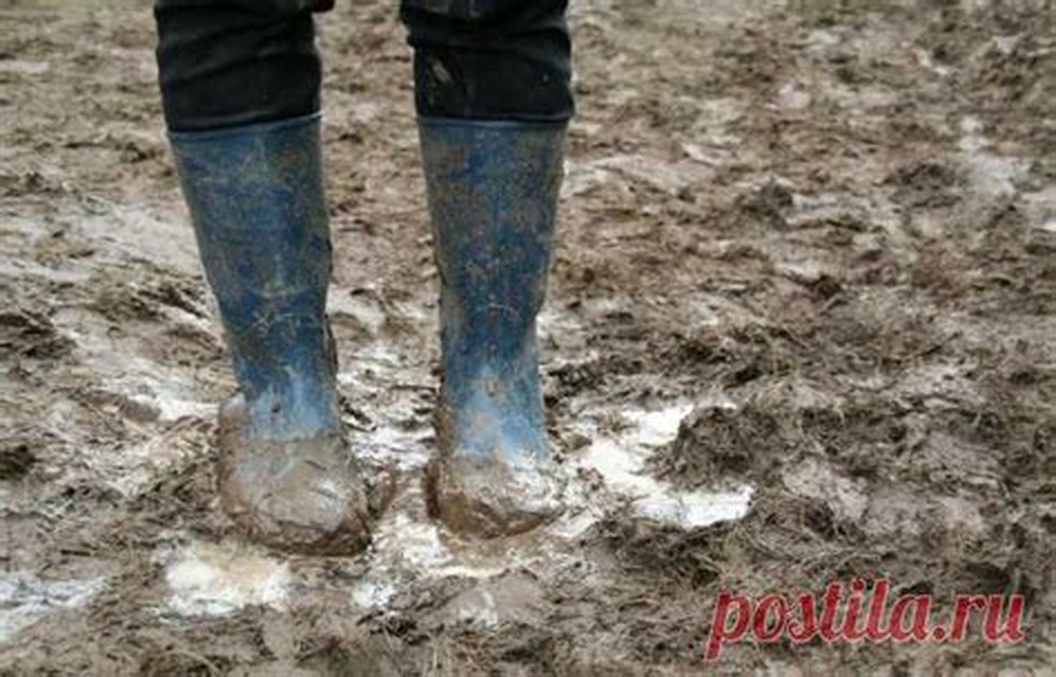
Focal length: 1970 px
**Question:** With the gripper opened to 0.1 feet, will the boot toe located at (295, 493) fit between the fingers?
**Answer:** Nope.

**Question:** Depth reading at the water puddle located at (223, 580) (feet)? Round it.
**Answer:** 5

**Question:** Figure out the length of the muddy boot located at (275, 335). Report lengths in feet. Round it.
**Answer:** 1

